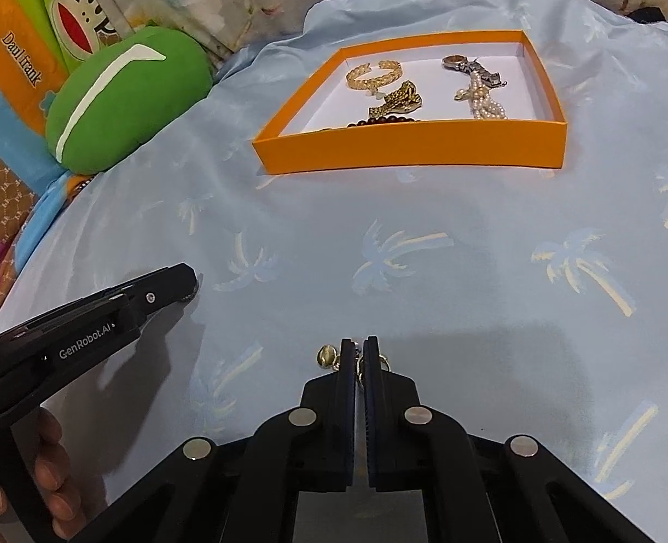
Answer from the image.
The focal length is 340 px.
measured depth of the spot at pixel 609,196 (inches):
5
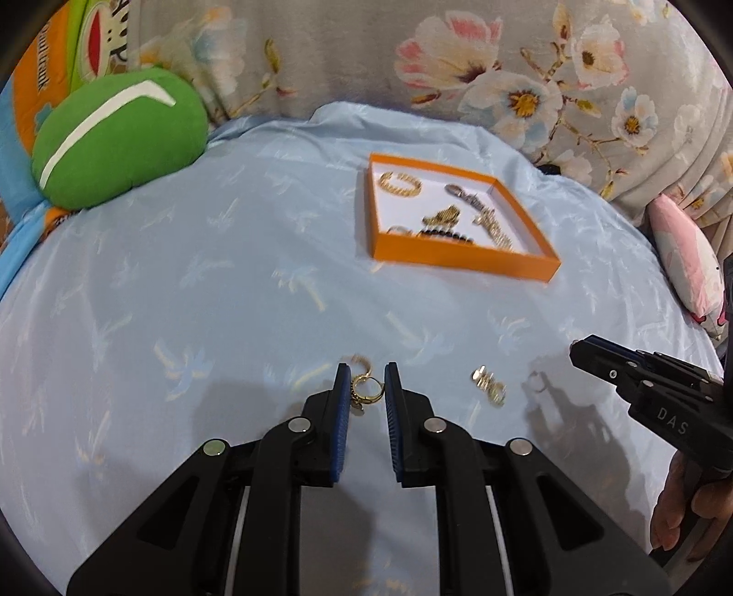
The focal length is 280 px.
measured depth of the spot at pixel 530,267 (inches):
10
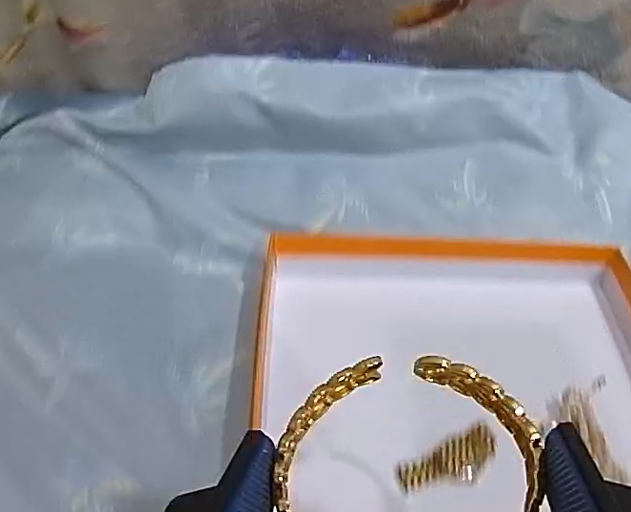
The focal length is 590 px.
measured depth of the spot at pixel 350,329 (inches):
12
